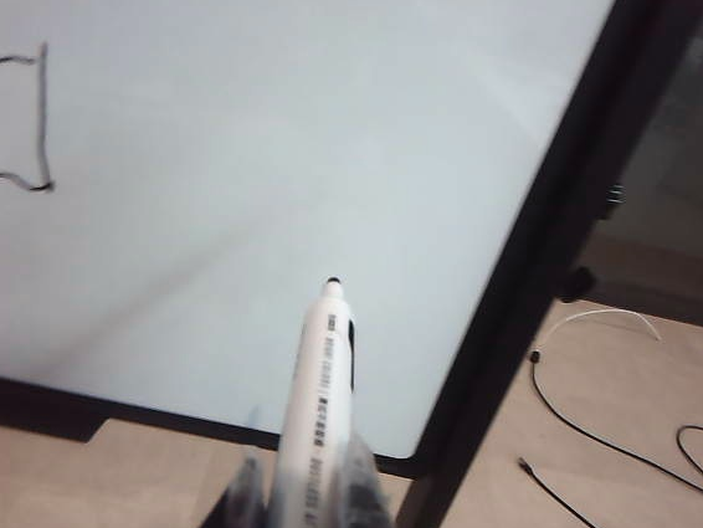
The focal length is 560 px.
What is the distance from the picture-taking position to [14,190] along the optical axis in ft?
1.04

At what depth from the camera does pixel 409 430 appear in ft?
1.27

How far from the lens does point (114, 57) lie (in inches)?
10.94

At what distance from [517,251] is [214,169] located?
0.564 feet

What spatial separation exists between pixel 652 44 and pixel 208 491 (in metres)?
1.15

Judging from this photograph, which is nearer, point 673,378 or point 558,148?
point 558,148

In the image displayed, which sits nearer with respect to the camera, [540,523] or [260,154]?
[260,154]

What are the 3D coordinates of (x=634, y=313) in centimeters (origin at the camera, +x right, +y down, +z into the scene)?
(111.6, 19.6, 224.0)

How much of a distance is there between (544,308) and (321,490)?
10.07 inches

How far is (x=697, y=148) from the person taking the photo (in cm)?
192.1

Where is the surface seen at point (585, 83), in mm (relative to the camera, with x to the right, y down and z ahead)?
(112, -86, 270)

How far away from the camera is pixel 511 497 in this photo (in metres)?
1.27

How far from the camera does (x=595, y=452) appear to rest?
1.47 m

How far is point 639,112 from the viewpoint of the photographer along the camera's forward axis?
264 mm

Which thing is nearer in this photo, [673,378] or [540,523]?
[540,523]

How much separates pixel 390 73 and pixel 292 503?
22.6 cm

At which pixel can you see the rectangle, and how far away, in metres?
[6, 118], 0.297 metres

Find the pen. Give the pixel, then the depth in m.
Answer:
[323, 385], 0.117 m

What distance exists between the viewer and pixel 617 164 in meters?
0.28
